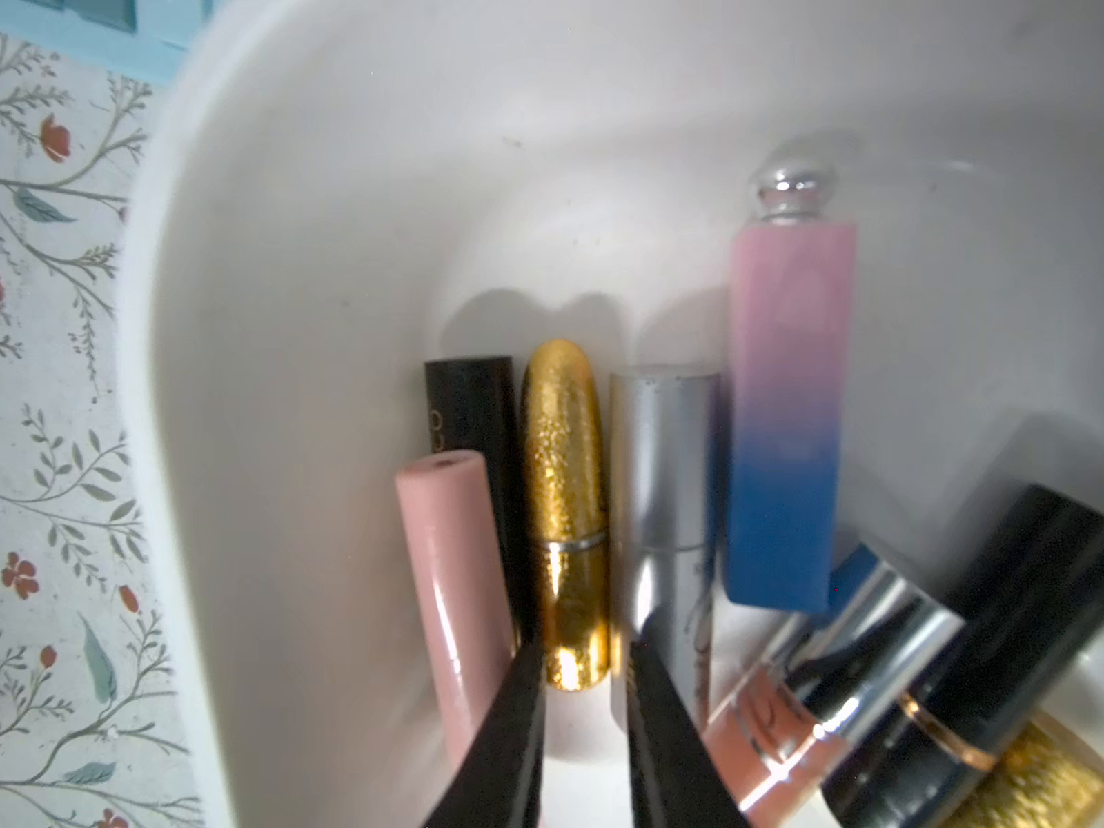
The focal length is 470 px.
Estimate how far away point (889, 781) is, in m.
0.095
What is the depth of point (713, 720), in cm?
11.3
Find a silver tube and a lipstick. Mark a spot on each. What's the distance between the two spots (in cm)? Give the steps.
Silver tube: at (664, 441), depth: about 9.1 cm
Lipstick: at (564, 429), depth: about 9.6 cm
Difference in the image plane: about 2.0 cm
Depth difference = 9.6 - 9.1 = 0.5 cm
Distance = sqrt(difference in the image plane^2 + depth difference^2) = sqrt(2.0^2 + 0.5^2) = 2.1 cm
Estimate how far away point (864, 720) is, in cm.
9.0
